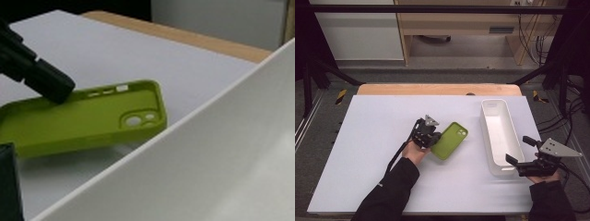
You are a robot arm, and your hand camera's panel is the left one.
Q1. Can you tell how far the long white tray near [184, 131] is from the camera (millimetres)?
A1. 190

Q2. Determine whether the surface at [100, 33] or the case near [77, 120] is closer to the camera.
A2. case near [77, 120]

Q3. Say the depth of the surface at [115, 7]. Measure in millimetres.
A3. 1601

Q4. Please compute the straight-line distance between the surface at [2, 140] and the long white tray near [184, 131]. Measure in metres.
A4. 0.187

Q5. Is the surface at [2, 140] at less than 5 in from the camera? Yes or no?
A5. No.

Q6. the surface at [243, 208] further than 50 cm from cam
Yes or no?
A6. No.

